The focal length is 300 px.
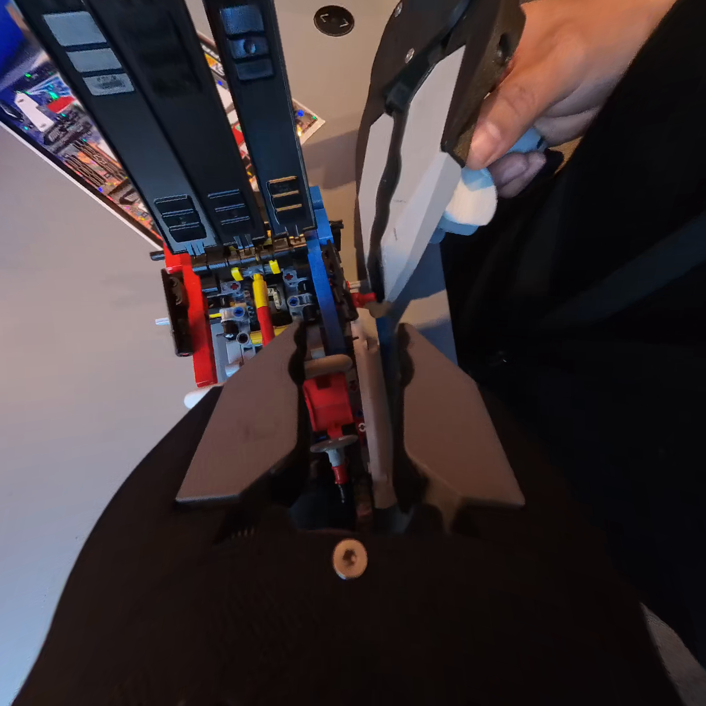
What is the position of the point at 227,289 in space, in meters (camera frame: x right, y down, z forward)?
(-0.066, -0.033, 0.155)

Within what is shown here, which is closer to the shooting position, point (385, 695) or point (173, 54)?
point (385, 695)

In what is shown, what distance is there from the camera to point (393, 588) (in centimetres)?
4.7

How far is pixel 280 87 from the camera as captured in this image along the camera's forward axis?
99mm

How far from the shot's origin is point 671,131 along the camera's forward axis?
0.421 feet

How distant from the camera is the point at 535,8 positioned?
141 millimetres

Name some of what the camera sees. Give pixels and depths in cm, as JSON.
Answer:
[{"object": "pale table", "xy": [76, 343], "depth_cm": 18.9}, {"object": "printed sheet", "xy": [76, 145], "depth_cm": 21.6}, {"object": "blue beam", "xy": [324, 290], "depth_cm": 14.5}, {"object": "lego model", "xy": [267, 298], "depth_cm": 14.6}]

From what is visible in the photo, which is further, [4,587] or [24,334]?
[24,334]

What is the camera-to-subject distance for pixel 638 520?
0.149 metres

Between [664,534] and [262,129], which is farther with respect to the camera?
[664,534]

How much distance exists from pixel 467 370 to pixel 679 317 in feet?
0.361

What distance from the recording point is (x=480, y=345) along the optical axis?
21.9 cm

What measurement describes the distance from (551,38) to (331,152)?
0.473 feet

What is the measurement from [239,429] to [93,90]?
108 mm

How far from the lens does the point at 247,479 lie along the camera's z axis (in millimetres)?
66

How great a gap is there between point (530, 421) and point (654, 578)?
9.0 cm

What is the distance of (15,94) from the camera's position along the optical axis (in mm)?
221

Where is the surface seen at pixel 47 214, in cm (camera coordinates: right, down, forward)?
(-21.1, -9.6, 20.5)
